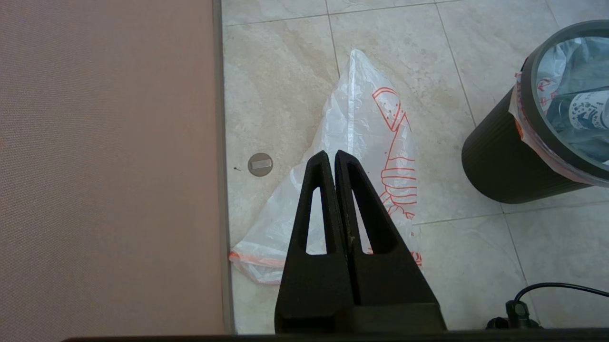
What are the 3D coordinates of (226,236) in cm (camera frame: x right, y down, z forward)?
(-16.0, 13.0, 64.0)

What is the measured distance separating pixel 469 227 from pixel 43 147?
717 mm

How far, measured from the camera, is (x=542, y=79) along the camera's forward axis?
0.478m

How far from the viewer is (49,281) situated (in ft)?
0.763

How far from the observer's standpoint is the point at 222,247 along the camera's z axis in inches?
24.15

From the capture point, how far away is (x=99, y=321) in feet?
0.889

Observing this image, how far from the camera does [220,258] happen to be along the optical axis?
59.4cm

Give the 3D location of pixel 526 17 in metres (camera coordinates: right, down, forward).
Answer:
(0.649, -0.452, 0.901)

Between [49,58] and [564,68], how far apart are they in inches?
26.44

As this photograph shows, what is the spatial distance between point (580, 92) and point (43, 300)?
0.780 m

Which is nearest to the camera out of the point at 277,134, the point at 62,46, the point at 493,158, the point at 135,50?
the point at 62,46

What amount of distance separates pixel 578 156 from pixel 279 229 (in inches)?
18.39

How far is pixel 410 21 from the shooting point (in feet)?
2.942

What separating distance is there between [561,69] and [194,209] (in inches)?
24.50

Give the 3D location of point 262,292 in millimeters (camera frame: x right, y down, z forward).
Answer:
(-86, 248, 644)

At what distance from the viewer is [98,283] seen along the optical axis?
0.899 feet

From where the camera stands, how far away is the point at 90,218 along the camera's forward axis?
273 mm

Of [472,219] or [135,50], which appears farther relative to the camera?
[472,219]

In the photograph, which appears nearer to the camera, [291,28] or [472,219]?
[472,219]

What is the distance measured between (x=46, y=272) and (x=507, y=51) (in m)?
1.061

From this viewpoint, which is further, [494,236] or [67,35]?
[494,236]

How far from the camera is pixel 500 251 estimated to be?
2.134 ft

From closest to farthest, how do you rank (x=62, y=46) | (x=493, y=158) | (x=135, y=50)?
(x=62, y=46)
(x=135, y=50)
(x=493, y=158)
